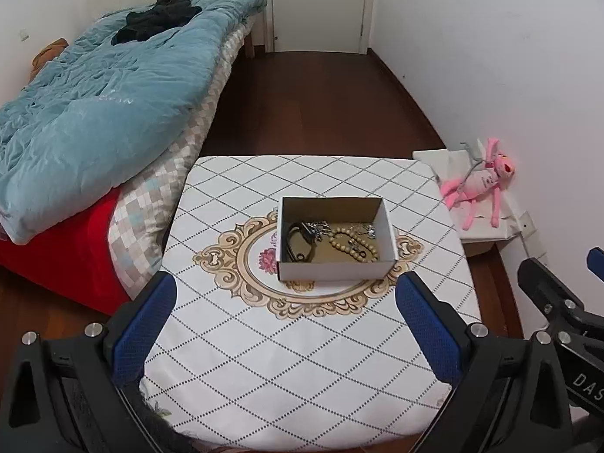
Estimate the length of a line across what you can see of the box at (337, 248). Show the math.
True span ≈ 13.7 cm
Edges: (337, 197), (337, 281)
Span in pixels = 281 - 197 = 84 px
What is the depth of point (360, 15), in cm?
183.0
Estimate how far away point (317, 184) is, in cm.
54.4
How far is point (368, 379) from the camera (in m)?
0.30
